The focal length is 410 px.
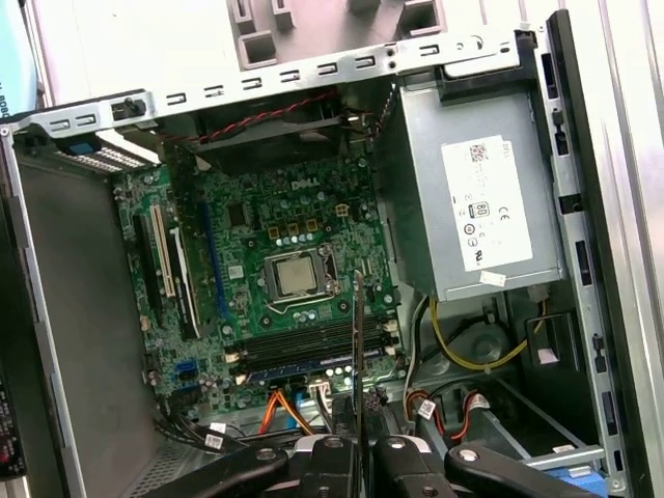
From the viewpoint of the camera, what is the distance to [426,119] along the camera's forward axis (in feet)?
0.82

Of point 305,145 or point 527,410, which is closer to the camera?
point 305,145

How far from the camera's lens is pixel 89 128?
0.23 meters

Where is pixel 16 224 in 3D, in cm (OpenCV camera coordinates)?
(-18.5, -1.8, 23.9)

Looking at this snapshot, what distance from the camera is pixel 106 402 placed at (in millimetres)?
321

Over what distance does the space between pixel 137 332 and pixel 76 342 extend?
8.5 cm

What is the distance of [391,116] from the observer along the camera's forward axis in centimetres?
28.5

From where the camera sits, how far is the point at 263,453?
0.11 metres

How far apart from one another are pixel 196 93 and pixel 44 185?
157mm

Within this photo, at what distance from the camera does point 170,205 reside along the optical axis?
0.39 m

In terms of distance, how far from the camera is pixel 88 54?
1.307ft

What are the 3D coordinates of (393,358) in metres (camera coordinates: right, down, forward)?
(0.060, 0.099, 0.391)

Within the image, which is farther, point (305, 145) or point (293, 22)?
point (293, 22)

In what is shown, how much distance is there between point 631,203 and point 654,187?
27 mm

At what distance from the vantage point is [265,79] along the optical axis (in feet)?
0.76

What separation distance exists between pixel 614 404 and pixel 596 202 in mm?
120

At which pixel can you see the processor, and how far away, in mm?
[295, 275], 387 mm

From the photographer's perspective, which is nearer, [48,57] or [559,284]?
[559,284]

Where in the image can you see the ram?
[358, 342]
